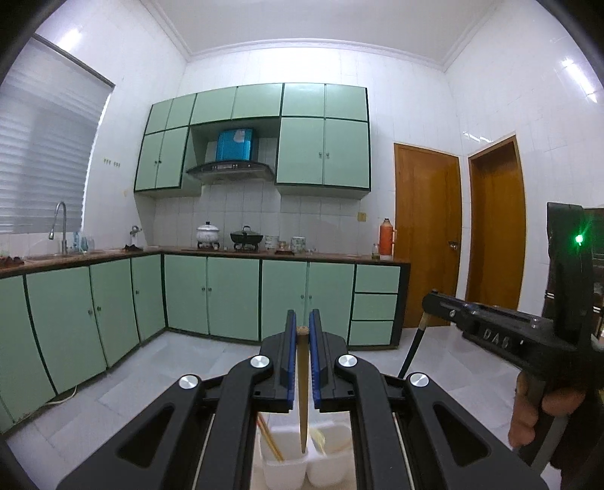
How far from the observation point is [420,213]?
220.9cm

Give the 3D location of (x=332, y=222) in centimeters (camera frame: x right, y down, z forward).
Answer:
(30.5, -33.5, 226.0)

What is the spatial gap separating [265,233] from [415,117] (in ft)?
7.200

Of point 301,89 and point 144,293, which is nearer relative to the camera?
point 144,293

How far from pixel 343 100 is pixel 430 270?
1.948 meters

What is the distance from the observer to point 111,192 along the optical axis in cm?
156.4

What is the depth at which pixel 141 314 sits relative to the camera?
4.902 feet

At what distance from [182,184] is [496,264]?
3265 millimetres

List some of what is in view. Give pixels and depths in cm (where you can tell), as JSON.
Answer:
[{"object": "dark counter", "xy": [264, 253], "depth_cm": 182.7}, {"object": "orange thermos", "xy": [386, 238], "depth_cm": 190.3}, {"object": "brown wooden chopstick", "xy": [302, 396]}, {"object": "sink tap", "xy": [64, 242]}, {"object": "white two-compartment utensil holder", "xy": [287, 467]}]

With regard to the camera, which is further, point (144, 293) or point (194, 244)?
point (194, 244)

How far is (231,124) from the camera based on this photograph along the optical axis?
1871mm

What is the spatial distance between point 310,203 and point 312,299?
980 mm

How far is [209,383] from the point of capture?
2.67 inches

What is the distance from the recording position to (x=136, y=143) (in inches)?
68.91

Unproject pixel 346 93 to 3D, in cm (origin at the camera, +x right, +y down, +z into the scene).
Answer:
(40.8, -149.9, 171.1)

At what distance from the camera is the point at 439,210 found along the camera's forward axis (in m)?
2.197

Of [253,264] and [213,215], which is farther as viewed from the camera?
[213,215]

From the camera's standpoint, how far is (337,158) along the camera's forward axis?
1778mm
